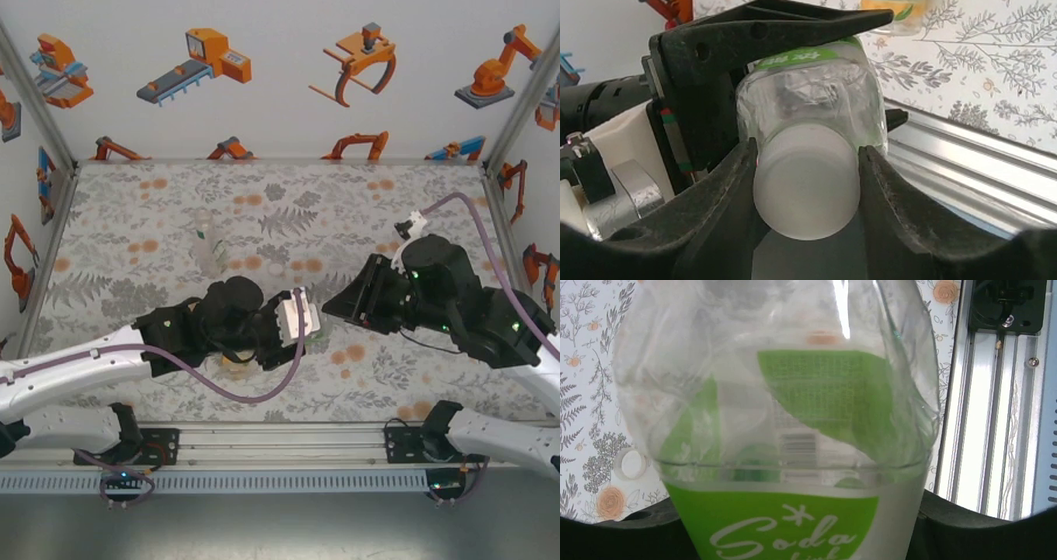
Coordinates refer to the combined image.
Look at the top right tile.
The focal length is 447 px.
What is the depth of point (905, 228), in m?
0.079
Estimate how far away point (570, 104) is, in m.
0.234
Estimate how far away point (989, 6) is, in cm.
40.4
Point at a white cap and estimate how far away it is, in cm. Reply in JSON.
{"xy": [803, 209], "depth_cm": 13.4}
